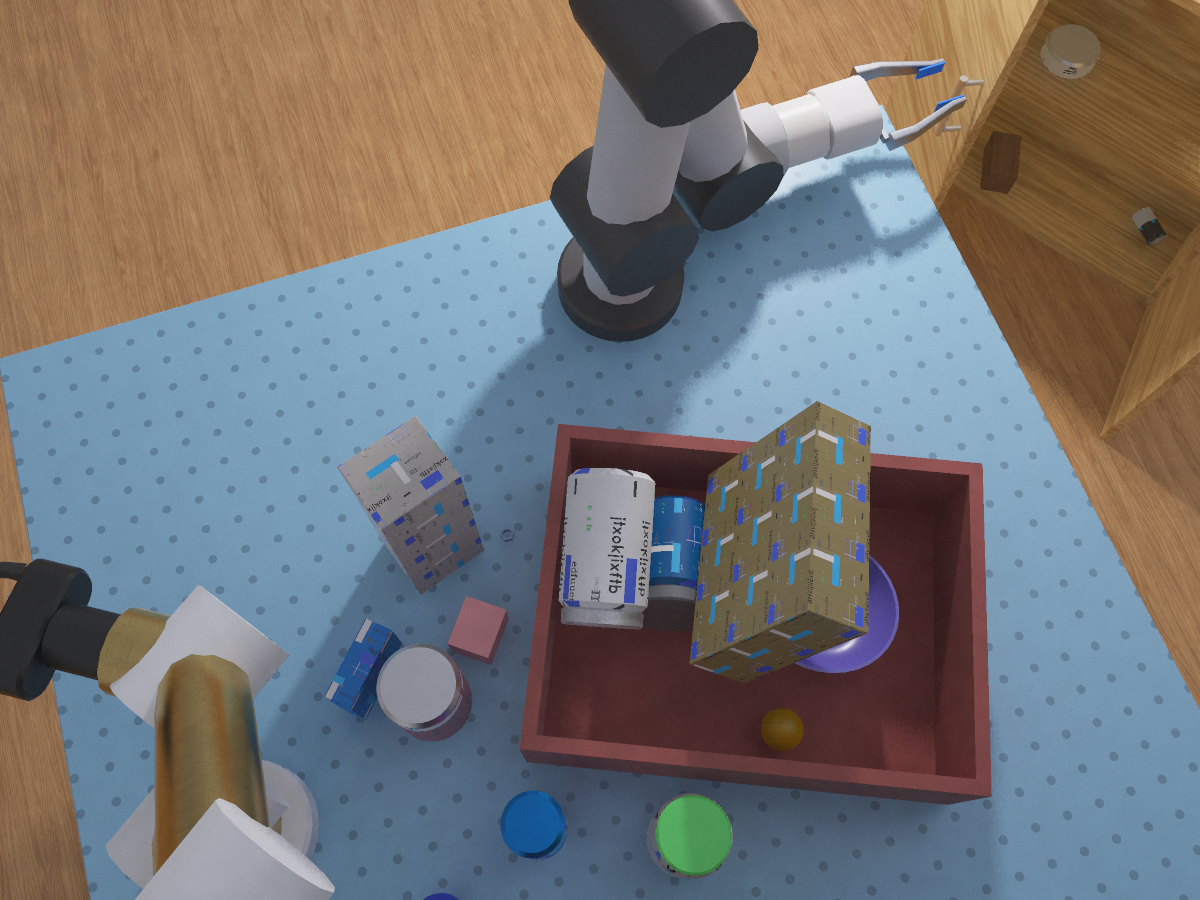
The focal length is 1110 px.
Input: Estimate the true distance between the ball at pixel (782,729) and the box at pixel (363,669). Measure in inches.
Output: About 15.3 inches.
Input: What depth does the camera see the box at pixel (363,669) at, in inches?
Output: About 39.9 inches.
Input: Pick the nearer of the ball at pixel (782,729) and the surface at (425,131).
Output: The ball at pixel (782,729).
